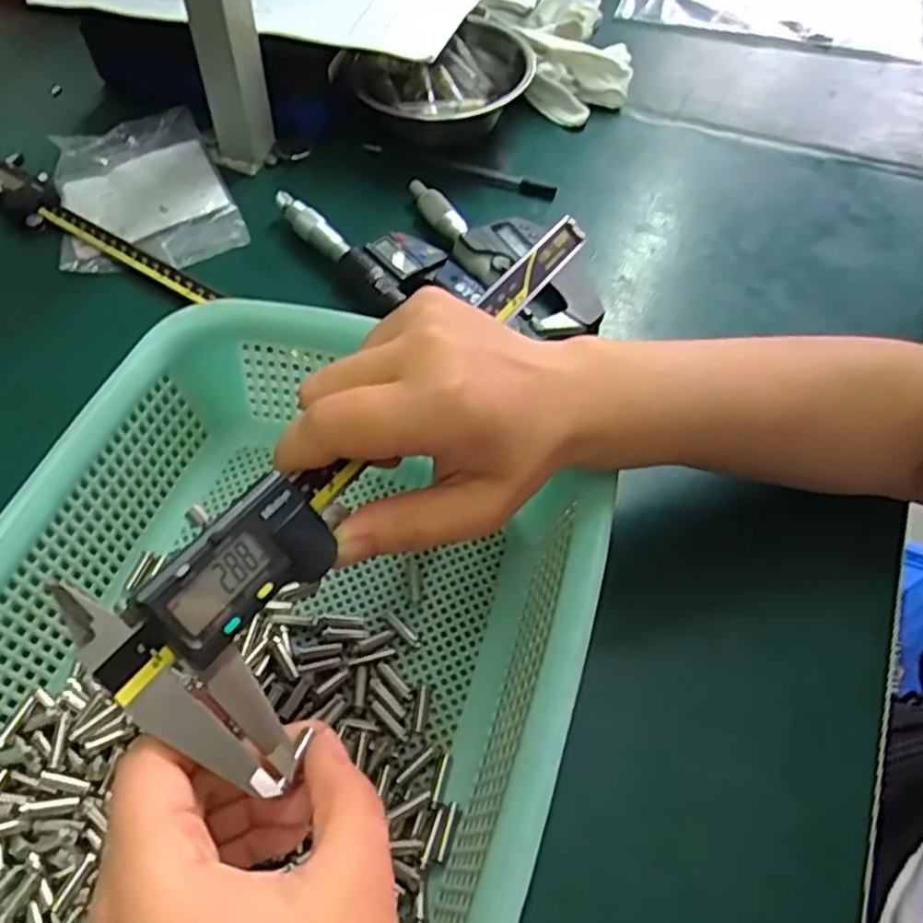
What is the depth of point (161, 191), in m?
0.497
